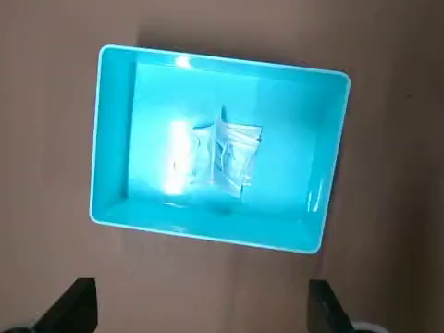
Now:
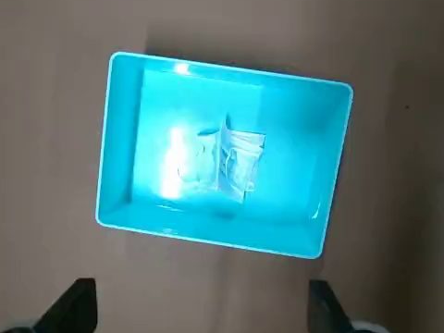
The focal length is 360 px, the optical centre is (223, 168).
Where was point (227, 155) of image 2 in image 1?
[222, 149]
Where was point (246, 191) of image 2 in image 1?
[243, 186]
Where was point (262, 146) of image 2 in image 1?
[258, 139]
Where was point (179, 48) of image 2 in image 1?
[175, 40]
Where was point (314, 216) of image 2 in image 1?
[314, 210]
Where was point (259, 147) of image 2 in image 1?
[256, 140]
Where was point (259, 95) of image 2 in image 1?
[256, 87]
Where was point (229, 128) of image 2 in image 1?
[225, 121]
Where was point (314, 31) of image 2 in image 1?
[311, 20]
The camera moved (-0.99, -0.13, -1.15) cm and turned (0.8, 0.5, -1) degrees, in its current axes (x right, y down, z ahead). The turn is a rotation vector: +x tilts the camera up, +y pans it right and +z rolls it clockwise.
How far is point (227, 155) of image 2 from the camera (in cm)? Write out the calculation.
Match in image 1: (222, 149)
Lens distortion: small
Without the rotation = (222, 149) rotated by (-0.8, -0.5, 1) degrees = (219, 154)
Shift in x = 219 − 227 = -8 px, too small to triangulate
Depth by eye ≈ 57.7 cm
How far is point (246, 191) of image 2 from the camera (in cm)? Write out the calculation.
Match in image 1: (243, 186)
Lens distortion: small
Without the rotation = (243, 186) rotated by (-0.8, -0.5, 1) degrees = (240, 191)
Shift in x = 240 − 246 = -6 px, too small to triangulate
Depth by eye ≈ 59.1 cm
